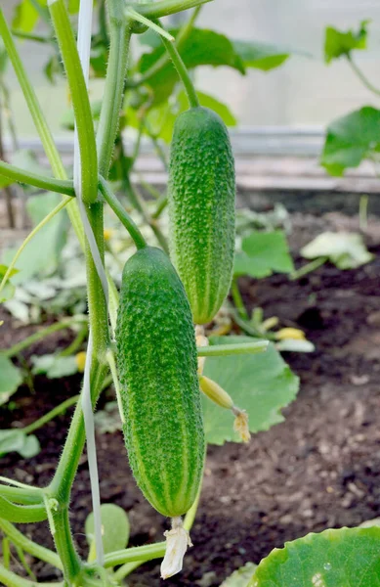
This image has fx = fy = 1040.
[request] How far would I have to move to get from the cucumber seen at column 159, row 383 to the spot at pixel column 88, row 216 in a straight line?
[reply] Approx. 7.5 cm
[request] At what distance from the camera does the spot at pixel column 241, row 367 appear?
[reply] Approx. 60.8 cm
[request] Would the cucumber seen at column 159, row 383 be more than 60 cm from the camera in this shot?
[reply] No
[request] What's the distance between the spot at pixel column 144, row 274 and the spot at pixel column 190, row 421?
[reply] Approx. 6.3 cm
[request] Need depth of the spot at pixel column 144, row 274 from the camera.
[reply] Approx. 41.9 cm
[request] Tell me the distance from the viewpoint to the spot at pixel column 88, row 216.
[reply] Approx. 42.8 cm
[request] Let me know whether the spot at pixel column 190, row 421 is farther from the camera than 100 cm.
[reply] No
